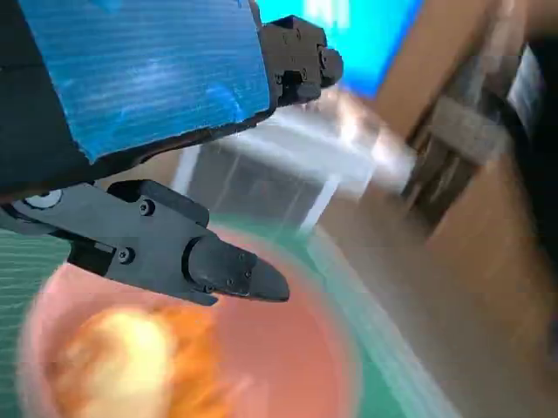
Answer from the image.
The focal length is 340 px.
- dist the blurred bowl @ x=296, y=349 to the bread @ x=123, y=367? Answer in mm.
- 126 mm
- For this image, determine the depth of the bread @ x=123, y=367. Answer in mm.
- 180 mm
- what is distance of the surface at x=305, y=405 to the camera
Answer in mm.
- 222 mm
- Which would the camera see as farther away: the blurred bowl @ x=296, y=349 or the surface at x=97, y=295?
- The blurred bowl @ x=296, y=349
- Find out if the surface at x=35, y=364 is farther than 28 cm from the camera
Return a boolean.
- False
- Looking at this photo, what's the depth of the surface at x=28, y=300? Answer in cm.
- 27.0 cm
